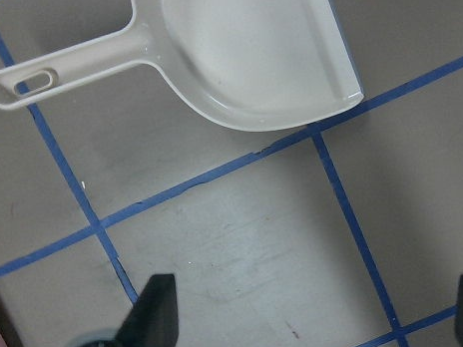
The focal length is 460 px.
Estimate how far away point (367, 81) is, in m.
0.456
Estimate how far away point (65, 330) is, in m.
0.476
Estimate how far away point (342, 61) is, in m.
0.435
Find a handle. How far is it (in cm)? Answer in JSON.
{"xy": [19, 86], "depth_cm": 45.1}
